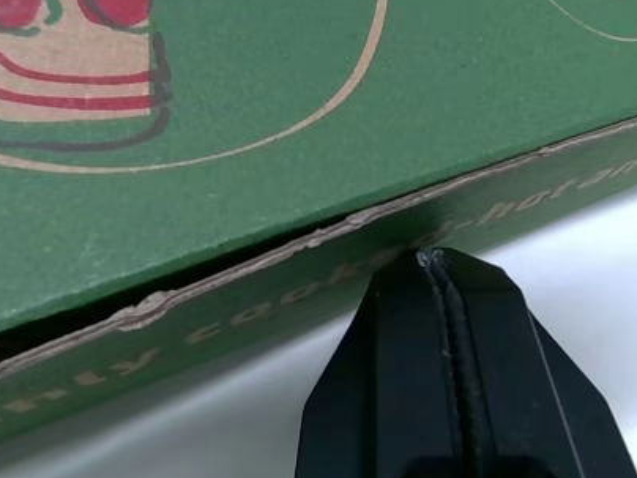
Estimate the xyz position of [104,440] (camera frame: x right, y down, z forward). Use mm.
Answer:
(-35, 33, 107)

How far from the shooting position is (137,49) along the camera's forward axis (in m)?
0.076

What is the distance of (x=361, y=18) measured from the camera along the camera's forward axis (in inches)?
3.21

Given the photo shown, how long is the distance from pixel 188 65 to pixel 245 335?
0.043 meters

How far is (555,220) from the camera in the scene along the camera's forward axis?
0.417ft

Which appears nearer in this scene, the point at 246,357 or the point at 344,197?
the point at 344,197

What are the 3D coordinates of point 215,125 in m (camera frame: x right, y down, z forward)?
(-0.012, -0.013, 0.073)

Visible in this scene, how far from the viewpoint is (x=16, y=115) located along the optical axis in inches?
2.80

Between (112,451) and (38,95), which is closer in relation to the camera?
(38,95)

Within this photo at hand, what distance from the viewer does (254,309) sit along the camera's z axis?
89 mm

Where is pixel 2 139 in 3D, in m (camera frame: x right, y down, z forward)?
(-0.034, -0.011, 0.070)

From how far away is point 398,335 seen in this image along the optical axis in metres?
0.073

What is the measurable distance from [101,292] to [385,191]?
33mm

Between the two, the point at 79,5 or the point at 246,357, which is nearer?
the point at 79,5

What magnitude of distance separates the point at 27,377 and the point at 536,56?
0.256 ft

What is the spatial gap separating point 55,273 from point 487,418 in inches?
1.81

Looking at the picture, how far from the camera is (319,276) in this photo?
0.088 metres

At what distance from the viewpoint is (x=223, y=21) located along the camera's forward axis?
0.078 m

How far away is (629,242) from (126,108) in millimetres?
111

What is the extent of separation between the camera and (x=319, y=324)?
0.379 feet
